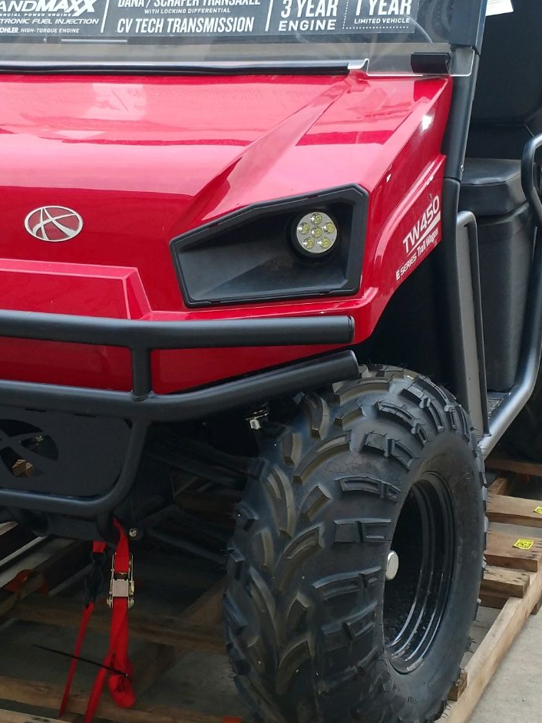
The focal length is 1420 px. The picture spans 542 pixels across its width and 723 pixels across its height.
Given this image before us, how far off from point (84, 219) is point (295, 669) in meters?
0.97

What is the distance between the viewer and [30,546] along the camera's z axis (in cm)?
438

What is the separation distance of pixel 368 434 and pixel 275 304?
31cm

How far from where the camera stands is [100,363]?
109 inches

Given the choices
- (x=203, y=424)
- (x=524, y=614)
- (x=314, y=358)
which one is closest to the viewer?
(x=314, y=358)

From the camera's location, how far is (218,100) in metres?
3.14

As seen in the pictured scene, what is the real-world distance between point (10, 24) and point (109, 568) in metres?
1.37

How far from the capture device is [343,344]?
2.67m

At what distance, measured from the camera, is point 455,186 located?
122 inches

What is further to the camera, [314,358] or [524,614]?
[524,614]

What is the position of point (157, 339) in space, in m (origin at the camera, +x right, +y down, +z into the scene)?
(-0.21, -0.04, 2.66)

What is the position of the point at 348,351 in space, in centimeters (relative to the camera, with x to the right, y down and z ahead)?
(15, -2, 271)

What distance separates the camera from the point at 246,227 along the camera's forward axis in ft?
9.15

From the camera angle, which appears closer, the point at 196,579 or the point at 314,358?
the point at 314,358

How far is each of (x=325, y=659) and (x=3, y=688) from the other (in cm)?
101

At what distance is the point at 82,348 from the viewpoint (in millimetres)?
2758

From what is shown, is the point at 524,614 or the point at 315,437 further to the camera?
the point at 524,614

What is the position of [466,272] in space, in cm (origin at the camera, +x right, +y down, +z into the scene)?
(45, -20, 326)

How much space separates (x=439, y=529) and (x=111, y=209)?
3.46 feet

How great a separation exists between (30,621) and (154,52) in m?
1.56

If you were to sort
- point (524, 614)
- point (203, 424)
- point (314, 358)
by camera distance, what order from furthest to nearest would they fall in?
point (524, 614) > point (203, 424) > point (314, 358)

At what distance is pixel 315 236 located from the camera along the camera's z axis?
2.74m

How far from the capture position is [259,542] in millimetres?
2722
